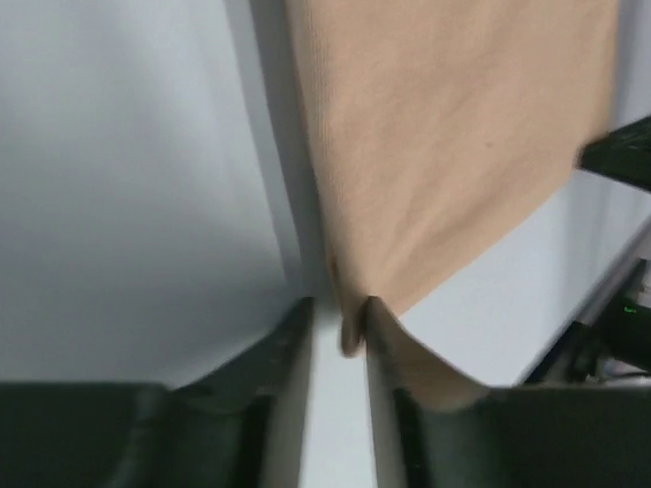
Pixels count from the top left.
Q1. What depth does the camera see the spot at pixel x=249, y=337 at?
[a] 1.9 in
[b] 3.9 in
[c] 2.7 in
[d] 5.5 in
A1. [d] 5.5 in

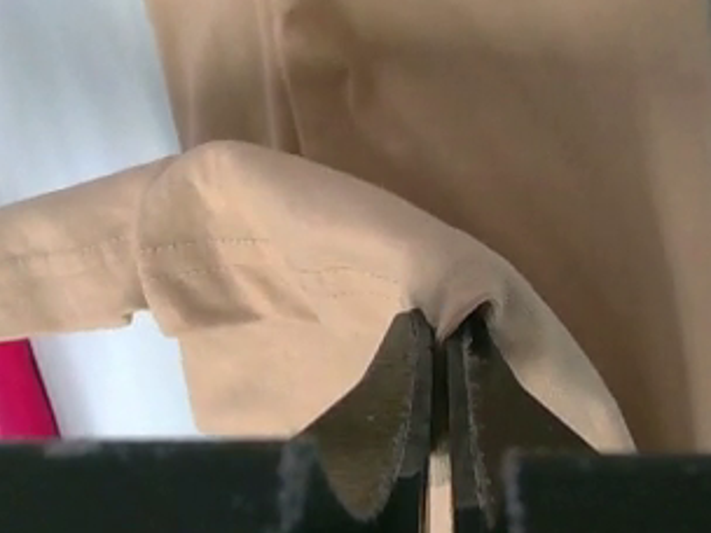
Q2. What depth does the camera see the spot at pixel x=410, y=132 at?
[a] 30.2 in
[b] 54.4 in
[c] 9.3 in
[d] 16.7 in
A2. [c] 9.3 in

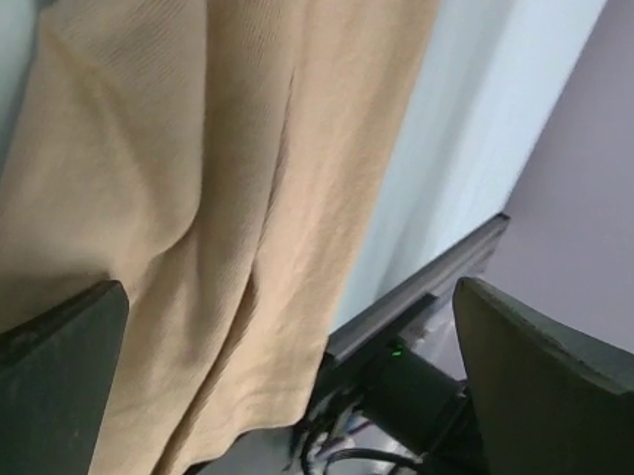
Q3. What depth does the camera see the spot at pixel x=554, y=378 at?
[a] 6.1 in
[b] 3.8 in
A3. [b] 3.8 in

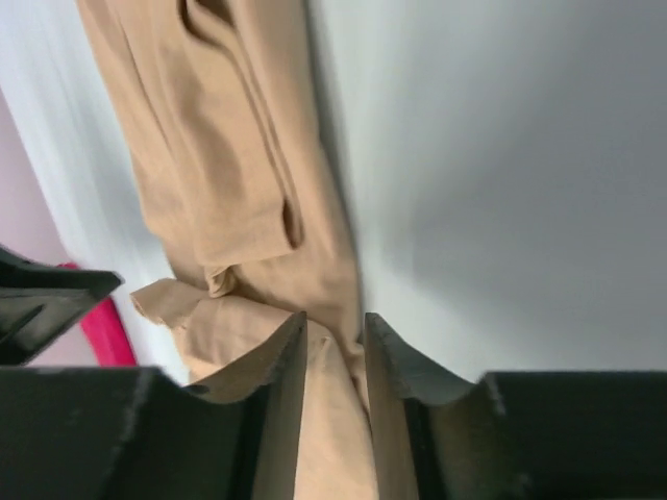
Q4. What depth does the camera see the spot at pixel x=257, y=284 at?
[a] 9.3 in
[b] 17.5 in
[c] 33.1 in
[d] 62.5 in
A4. [a] 9.3 in

